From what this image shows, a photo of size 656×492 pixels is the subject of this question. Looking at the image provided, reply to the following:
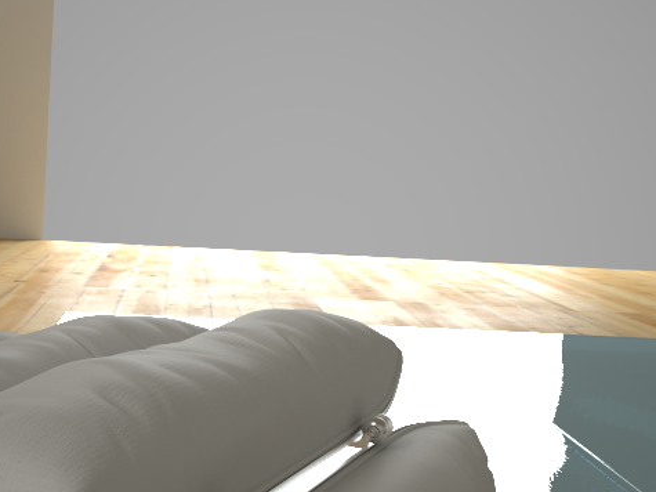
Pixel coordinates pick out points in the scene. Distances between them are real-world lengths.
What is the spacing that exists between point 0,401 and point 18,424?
4 cm

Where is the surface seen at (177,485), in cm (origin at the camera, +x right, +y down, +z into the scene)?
(-8, 12, 64)

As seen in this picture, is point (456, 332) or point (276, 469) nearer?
point (276, 469)

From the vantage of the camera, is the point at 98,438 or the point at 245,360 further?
the point at 245,360

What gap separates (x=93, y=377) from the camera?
2.14 feet

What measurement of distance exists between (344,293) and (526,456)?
2.46m

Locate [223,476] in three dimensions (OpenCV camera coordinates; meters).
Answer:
(-0.06, 0.13, 0.69)

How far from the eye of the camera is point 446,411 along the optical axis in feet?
8.45

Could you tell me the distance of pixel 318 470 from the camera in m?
2.03

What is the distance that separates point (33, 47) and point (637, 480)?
475 centimetres

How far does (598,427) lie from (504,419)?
0.19 meters

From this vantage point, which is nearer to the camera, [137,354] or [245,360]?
[137,354]

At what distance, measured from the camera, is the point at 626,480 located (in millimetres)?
2095

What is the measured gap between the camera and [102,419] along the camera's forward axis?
606mm

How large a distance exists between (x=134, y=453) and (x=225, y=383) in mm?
137

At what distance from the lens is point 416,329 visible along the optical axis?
12.4 ft

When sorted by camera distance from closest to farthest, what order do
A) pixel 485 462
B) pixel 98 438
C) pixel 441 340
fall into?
pixel 98 438
pixel 485 462
pixel 441 340

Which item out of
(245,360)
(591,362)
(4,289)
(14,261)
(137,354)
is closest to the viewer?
(137,354)

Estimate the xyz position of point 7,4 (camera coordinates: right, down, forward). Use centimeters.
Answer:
(-162, -122, 613)

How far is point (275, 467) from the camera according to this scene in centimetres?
77

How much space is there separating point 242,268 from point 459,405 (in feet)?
9.28

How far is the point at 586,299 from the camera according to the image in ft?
16.4

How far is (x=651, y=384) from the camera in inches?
120
